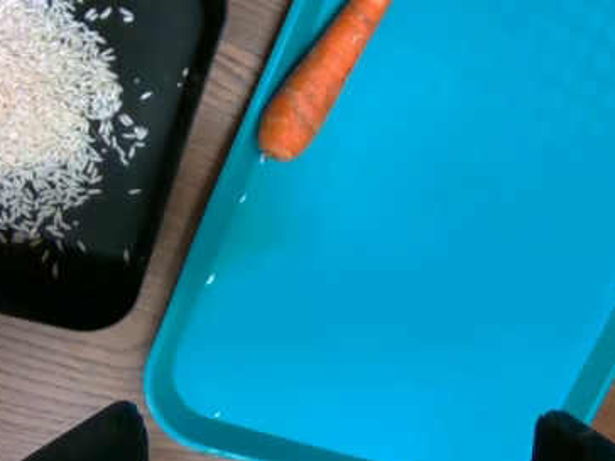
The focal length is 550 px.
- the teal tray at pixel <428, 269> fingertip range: 259 millimetres
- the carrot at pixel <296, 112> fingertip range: 206 millimetres
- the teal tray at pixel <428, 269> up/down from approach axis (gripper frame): 99 millimetres down
